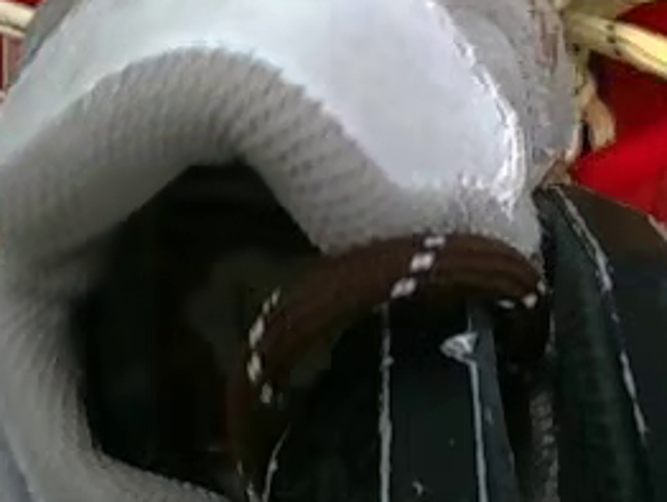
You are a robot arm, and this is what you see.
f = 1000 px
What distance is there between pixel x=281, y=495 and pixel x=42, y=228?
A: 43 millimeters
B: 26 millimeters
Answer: B: 26 millimeters
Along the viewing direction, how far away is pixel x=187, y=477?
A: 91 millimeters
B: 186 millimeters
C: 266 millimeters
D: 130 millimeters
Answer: A: 91 millimeters
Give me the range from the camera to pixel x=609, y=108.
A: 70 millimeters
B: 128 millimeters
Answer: B: 128 millimeters
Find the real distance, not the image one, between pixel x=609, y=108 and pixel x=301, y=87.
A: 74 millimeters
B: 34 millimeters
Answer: A: 74 millimeters
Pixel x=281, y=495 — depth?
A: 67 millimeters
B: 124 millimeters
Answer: A: 67 millimeters
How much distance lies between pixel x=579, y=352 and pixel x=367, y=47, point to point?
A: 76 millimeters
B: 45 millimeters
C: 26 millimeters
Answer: C: 26 millimeters
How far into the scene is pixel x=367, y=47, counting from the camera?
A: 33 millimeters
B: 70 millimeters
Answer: B: 70 millimeters
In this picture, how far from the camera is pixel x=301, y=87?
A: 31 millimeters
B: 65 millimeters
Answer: B: 65 millimeters
